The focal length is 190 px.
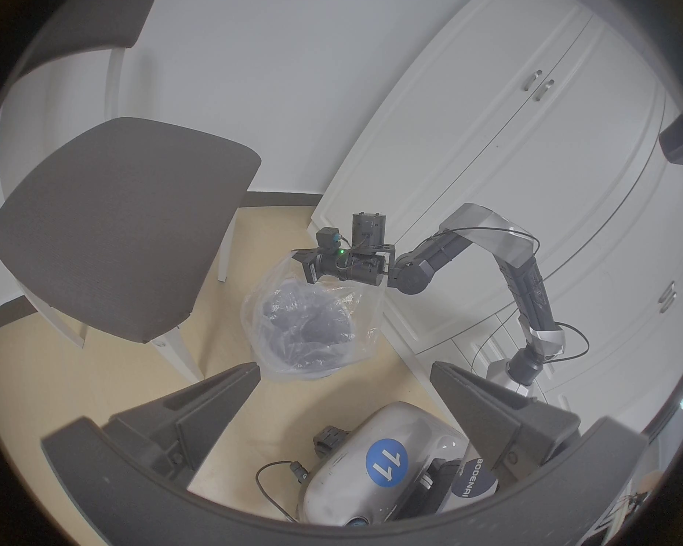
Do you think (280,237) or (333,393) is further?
(280,237)

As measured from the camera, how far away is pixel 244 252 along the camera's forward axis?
0.701 meters

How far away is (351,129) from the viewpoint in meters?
0.825

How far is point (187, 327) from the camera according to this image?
438 millimetres

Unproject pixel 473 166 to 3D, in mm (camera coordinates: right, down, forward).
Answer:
(389, -314, 442)

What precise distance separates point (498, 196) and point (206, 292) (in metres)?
0.933

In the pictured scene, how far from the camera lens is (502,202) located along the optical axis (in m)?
0.417

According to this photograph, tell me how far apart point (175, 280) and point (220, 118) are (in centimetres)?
67.3

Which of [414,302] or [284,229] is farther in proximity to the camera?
[284,229]

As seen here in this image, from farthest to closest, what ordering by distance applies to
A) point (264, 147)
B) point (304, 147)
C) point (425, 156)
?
point (304, 147) > point (264, 147) > point (425, 156)

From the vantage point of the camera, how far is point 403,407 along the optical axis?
1.209ft

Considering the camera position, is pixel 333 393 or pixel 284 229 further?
pixel 284 229

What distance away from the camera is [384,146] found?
59.6 cm

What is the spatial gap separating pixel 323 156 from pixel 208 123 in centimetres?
57.6

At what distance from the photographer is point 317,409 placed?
49.3cm

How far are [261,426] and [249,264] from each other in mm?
544

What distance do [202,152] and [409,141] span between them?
60.2 cm

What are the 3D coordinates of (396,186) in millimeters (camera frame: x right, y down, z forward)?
(192, -304, 614)

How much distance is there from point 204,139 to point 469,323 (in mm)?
865

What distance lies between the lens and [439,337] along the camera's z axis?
64.8cm

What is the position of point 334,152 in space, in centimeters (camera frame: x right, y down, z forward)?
(-3.6, -64.5, 90.9)

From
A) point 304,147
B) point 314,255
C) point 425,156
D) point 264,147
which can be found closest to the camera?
point 314,255

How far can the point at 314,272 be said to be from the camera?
0.357 metres
